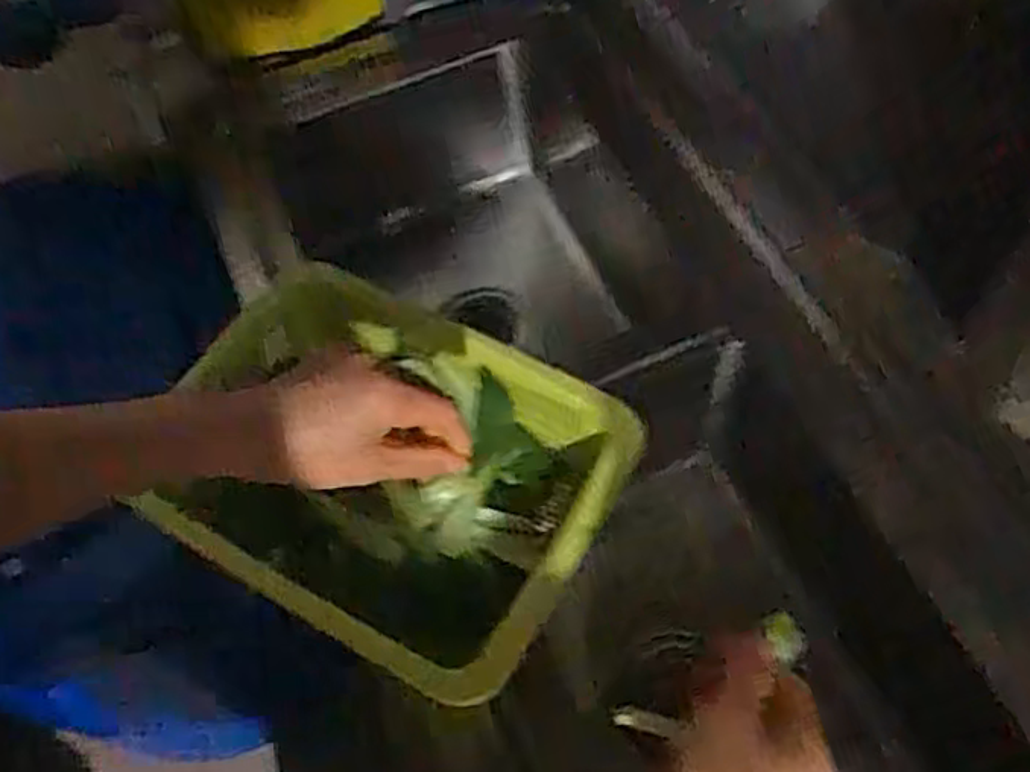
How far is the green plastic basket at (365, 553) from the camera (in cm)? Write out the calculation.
Edges: (198, 357), (575, 573)
Physical size ≈ 30.6 cm
Size in the image = √((575 − 198)² + (573 − 357)²) = 434 px
Focal length ≈ 930 px
Depth = focal length × physical size / size in the image = 930 × 30.6 / 434 = 65.6 cm
